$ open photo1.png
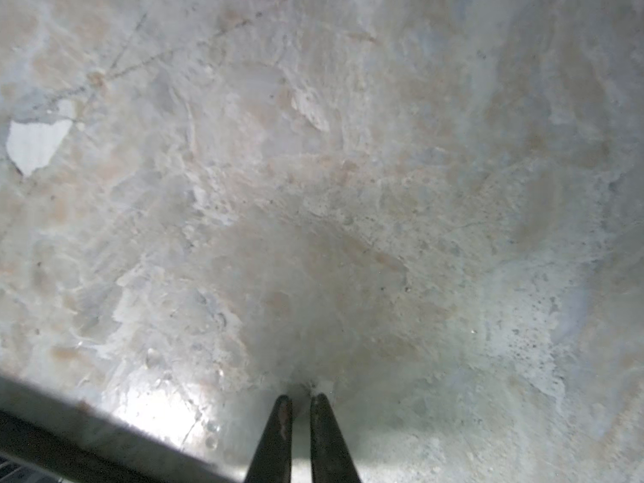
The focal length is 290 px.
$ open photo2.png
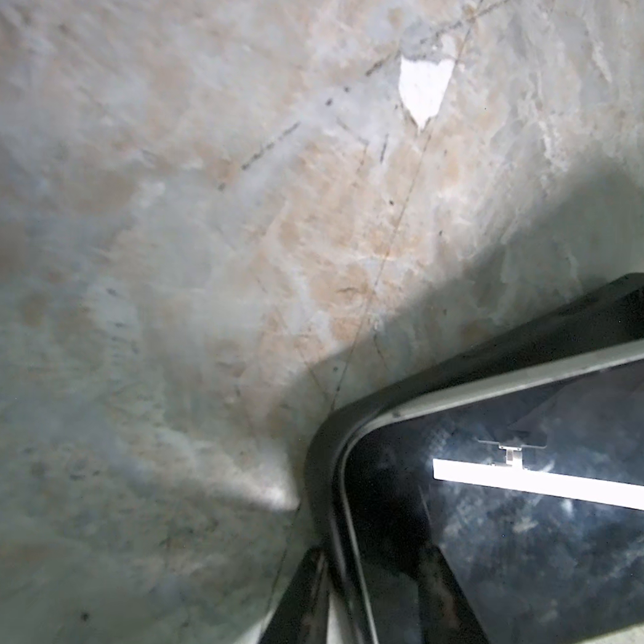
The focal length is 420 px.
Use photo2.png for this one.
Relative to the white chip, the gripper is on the left.
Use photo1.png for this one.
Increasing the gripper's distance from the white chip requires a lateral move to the right.
